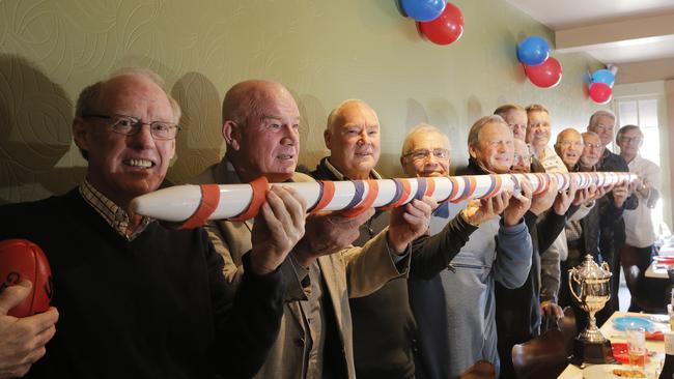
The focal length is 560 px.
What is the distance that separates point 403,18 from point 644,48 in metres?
4.07

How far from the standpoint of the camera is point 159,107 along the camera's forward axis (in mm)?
1079

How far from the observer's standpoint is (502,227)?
6.35 ft

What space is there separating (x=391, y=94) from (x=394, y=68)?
140mm

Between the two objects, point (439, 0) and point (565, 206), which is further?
point (439, 0)

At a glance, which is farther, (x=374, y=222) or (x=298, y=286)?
(x=374, y=222)

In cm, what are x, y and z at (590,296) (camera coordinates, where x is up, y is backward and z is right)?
(-36, -188, 85)

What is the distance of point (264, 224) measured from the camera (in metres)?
0.92

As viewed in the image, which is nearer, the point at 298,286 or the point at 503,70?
the point at 298,286

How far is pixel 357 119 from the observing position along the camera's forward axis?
6.39ft

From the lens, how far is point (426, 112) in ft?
10.3

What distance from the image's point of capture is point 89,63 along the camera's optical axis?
1432 millimetres

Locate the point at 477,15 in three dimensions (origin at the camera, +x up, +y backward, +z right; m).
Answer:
(1.16, -3.71, 0.93)

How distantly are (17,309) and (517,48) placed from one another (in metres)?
4.16

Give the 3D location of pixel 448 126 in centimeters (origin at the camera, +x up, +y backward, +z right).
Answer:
(38, -337, 67)

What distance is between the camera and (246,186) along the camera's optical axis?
879mm

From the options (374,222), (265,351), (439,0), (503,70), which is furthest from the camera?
(503,70)

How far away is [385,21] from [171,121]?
1906 millimetres

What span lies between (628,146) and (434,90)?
233 centimetres

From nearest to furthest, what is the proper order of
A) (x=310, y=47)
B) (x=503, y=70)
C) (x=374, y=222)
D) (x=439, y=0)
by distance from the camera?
(x=374, y=222), (x=310, y=47), (x=439, y=0), (x=503, y=70)

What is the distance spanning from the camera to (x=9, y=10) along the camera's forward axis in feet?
4.14

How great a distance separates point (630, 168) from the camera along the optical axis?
4992 millimetres

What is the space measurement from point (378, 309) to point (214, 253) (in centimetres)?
70
